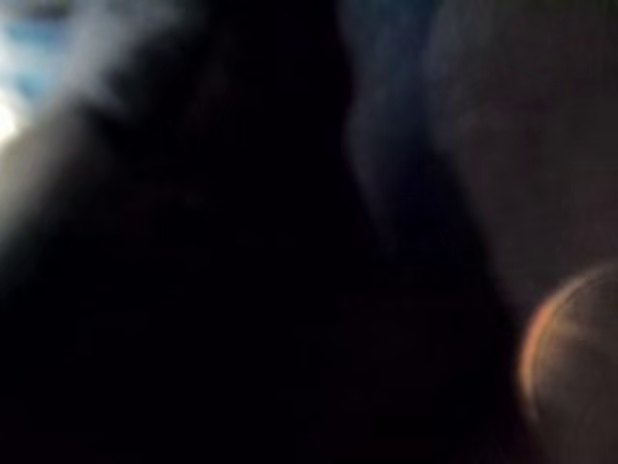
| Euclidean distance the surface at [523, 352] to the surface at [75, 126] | 146 millimetres. |
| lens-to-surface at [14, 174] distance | 71 millimetres. |
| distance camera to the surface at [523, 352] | 100 millimetres. |
